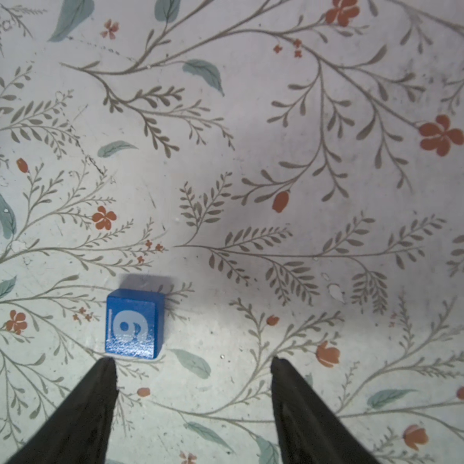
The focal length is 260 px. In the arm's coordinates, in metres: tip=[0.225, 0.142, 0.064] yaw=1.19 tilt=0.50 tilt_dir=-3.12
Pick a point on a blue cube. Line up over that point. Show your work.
Blue cube: pixel (134, 323)
Spot straight below the gripper: (210, 319)
Gap right in the picture ≈ -0.038 m
Gap up in the picture ≈ 0.002 m
Picture right, in the arm's axes = (cos(yaw), sin(yaw)) = (cos(1.19), sin(1.19)) = (0.372, 0.928)
Picture up, in the arm's axes = (-sin(yaw), cos(yaw)) = (-0.928, 0.372)
Move = gap right * picture right + gap up * picture up = -0.038 * (0.372, 0.928) + 0.002 * (-0.928, 0.372) = (-0.016, -0.035) m
Goal = tip + move = (0.225, 0.142) + (-0.016, -0.035) = (0.209, 0.107) m
Length of the move = sqrt((-0.016)^2 + (-0.035)^2) = 0.038 m
Already lined up (within 0.02 m)? 0.038 >= 0.02, so no
